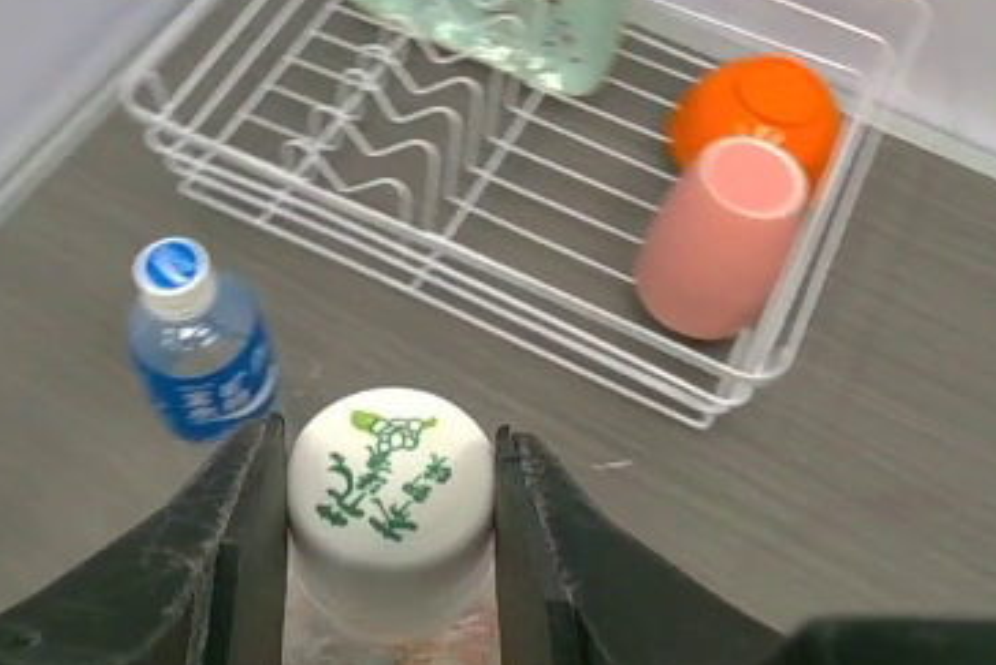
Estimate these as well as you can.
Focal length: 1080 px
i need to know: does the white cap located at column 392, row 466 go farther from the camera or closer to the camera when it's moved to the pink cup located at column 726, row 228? farther
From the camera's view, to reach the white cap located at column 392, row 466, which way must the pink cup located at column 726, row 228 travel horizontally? left
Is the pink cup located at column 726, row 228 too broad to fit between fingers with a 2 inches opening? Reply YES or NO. YES
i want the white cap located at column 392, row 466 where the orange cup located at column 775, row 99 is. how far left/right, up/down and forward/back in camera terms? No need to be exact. 9 inches to the right, 6 inches up, 21 inches forward
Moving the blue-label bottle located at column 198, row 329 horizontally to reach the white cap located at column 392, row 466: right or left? right
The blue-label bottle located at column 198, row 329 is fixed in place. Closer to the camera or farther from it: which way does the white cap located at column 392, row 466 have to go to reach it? farther
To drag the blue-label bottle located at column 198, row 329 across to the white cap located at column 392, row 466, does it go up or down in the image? down
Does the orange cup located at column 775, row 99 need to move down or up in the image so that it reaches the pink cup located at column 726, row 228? down
